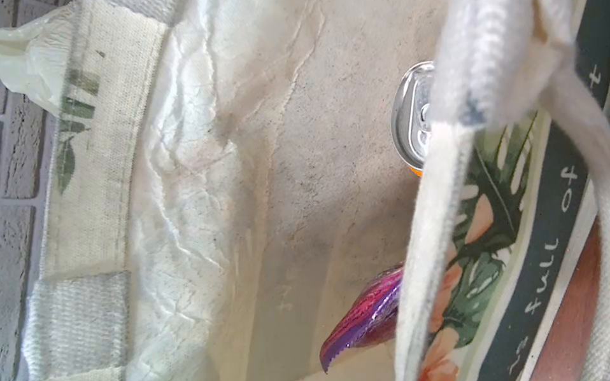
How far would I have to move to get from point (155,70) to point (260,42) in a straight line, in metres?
0.048 m
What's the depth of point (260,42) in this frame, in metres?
0.218 m
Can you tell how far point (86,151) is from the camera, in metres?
0.209 m
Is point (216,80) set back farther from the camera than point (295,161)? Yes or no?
No
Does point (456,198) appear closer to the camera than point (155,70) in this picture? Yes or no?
Yes
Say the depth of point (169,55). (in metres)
0.201 m
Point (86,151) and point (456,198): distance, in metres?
0.178 m
